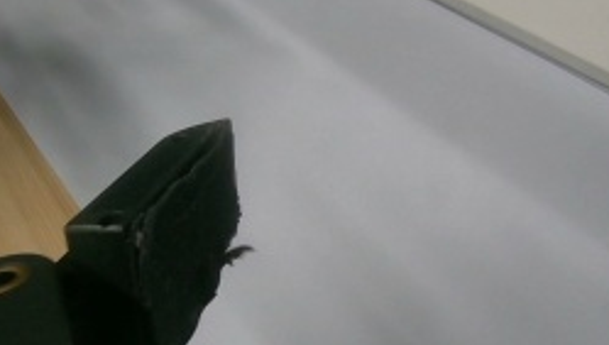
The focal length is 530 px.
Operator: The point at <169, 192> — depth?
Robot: That's 0.075 m.
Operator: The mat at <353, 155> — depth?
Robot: That's 0.259 m.
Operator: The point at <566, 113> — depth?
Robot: That's 0.249 m.
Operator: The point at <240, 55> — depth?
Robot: That's 0.320 m.
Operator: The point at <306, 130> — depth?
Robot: That's 0.275 m.
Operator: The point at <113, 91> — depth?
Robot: That's 0.320 m.
